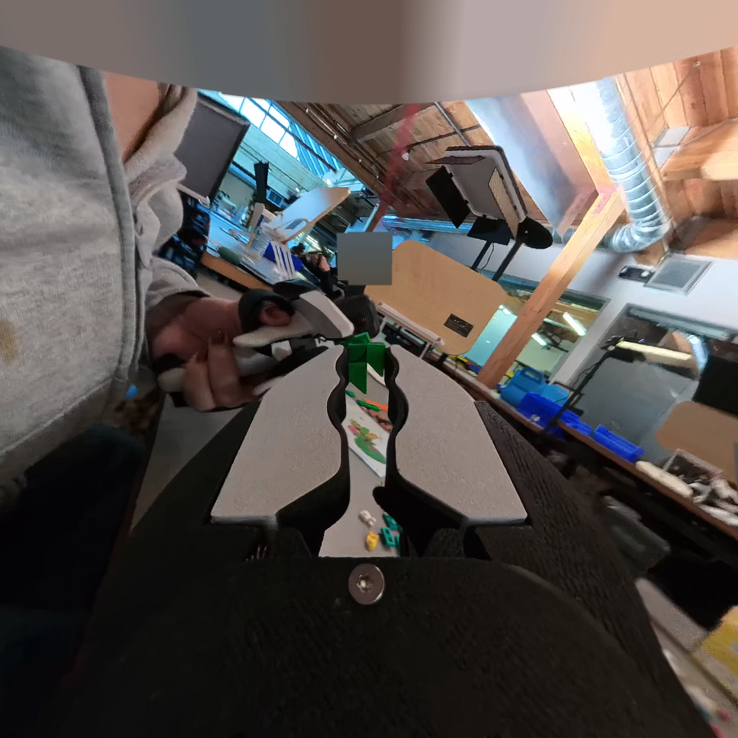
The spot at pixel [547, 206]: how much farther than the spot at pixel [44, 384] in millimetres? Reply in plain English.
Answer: Around 2713 mm, I think.
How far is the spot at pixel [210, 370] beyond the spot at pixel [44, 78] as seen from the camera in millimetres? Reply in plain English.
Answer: The gap is 109 mm.
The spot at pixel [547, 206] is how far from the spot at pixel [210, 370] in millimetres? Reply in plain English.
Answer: That's roughly 3496 mm.
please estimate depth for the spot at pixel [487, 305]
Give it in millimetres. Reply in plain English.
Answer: The camera is 816 mm from the spot at pixel [487, 305].
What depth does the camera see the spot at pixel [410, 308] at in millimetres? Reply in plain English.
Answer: It's 852 mm away.
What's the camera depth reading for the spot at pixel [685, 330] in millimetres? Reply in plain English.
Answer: Roughly 3511 mm from the viewpoint.
